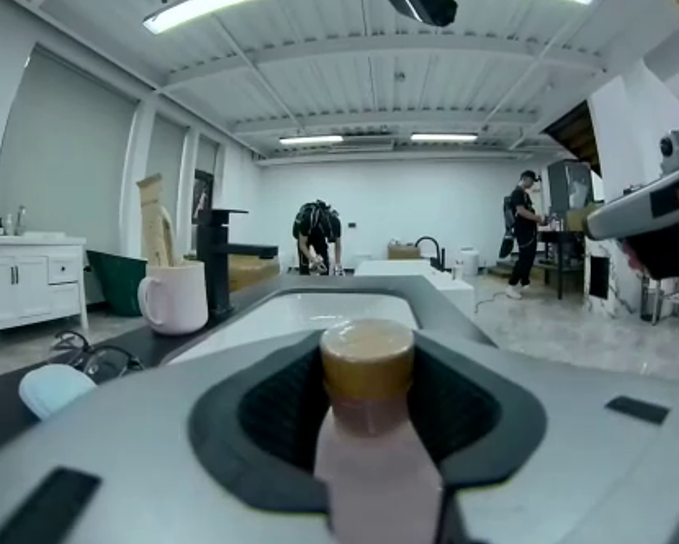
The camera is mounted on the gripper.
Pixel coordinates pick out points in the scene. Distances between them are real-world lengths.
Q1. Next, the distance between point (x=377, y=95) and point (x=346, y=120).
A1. roughly 665 mm

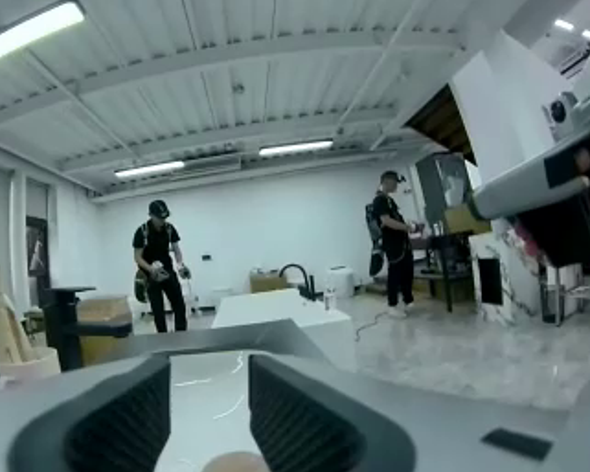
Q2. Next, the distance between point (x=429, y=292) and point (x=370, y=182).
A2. roughly 2076 mm

